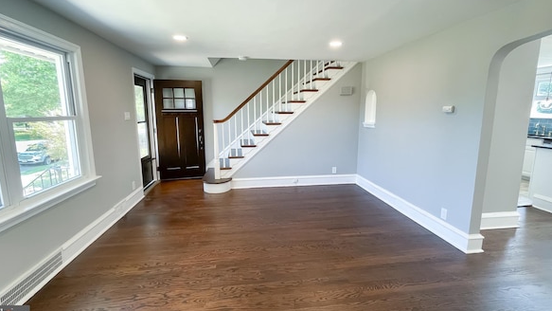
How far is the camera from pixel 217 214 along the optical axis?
11.6 ft

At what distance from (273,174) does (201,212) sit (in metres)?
1.70

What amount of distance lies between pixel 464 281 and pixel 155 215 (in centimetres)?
367

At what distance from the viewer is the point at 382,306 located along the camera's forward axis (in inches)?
73.1

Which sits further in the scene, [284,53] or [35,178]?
[284,53]

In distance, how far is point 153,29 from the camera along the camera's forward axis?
8.97 ft

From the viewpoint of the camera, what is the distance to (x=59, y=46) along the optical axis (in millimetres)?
2347

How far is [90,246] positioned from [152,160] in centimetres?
258

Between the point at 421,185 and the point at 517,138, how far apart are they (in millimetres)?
1216

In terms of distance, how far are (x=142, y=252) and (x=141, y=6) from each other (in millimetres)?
2385

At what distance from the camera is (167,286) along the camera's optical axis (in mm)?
2063

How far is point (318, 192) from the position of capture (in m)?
4.55

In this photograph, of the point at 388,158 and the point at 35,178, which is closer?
the point at 35,178

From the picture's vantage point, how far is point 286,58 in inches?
164

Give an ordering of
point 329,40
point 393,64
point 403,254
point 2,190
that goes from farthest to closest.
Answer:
point 393,64 → point 329,40 → point 403,254 → point 2,190

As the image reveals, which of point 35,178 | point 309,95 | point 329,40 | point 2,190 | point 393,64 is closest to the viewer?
point 2,190

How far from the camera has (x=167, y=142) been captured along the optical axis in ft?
16.8

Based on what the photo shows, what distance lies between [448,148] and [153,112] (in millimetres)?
5046

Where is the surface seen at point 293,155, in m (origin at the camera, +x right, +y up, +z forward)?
(0.36, 0.01, 4.83)

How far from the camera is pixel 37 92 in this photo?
7.15ft

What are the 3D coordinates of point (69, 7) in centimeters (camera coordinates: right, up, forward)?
(-184, 133, 216)

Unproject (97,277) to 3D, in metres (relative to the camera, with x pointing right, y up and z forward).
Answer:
(-1.58, -1.08, 2.18)

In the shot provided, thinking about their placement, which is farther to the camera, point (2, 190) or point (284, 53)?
point (284, 53)
